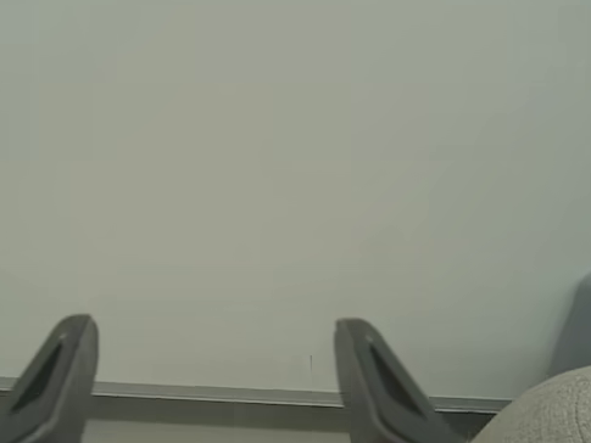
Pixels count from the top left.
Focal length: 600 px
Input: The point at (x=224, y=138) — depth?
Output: About 19.1 inches.
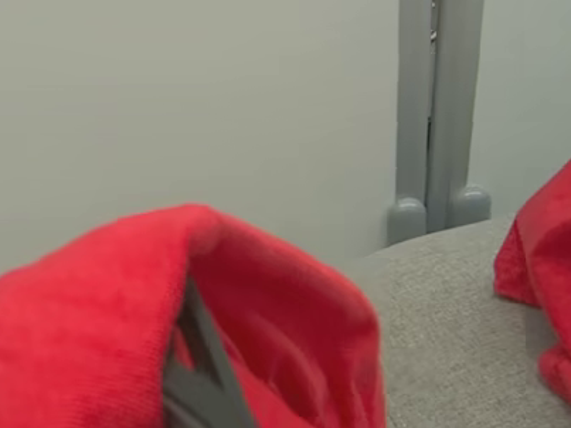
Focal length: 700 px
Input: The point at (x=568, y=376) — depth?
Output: About 12.4 inches.
